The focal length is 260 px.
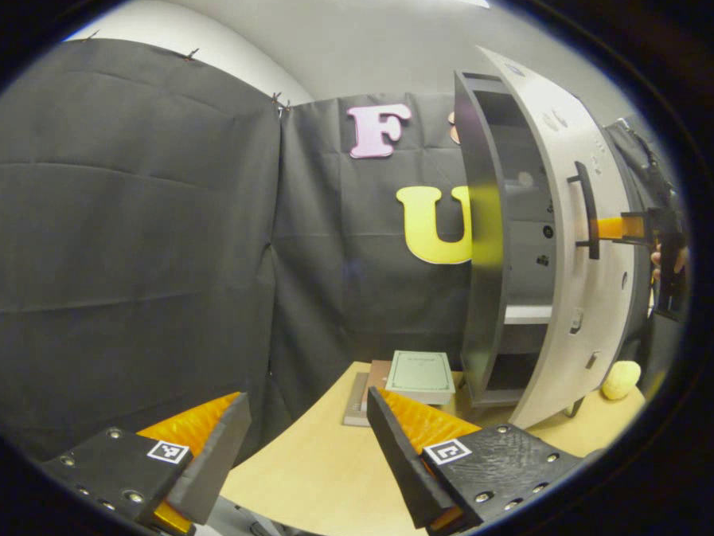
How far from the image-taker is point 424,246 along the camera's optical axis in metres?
0.80

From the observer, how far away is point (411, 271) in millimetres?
830

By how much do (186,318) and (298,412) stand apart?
2.550 feet

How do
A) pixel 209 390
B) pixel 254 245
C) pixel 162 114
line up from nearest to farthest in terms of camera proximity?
pixel 162 114, pixel 209 390, pixel 254 245

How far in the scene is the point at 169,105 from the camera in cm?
49.9

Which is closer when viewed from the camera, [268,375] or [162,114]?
[162,114]

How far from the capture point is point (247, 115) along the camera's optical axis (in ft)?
2.77

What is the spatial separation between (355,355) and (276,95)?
4.808ft

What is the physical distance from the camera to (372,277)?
2.866 feet

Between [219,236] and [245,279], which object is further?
[245,279]

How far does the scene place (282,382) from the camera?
102.4cm

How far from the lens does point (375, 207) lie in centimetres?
88.0

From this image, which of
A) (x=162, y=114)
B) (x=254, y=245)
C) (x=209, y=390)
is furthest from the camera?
(x=254, y=245)

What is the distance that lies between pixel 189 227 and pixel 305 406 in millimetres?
1003

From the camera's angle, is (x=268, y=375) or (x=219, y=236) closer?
(x=219, y=236)

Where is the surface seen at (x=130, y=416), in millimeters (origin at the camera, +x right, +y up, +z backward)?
(-634, -519, -393)

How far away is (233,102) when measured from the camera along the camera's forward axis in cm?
76.1

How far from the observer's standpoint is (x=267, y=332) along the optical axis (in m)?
0.98

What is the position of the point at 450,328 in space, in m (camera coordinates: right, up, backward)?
(0.314, -0.221, -0.783)

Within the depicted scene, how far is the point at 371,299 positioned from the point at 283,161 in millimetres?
743

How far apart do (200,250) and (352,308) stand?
0.57 metres

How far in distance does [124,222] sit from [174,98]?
21.08 inches

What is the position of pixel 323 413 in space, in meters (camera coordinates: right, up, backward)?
(-0.069, -0.440, -0.572)
